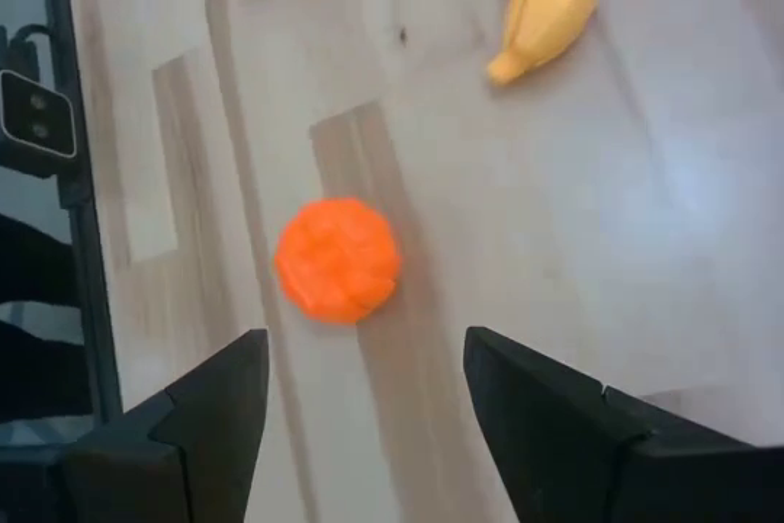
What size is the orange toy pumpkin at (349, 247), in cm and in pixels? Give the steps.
Physical span ≈ 4.9 cm
Edge pixels: (295, 302), (381, 216)
Span in pixels = √((381 − 295)² + (302 − 216)²) = 122 px
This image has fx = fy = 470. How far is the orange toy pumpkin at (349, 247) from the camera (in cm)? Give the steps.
Depth = focal length × physical span / span in pixels = 470 × 4.9 / 122 = 18.9 cm
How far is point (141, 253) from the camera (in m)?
0.266
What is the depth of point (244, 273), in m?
0.240
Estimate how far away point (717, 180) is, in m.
0.171
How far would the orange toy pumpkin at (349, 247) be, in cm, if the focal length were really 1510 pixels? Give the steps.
Depth = focal length × physical span / span in pixels = 1510 × 4.9 / 122 = 60.6 cm
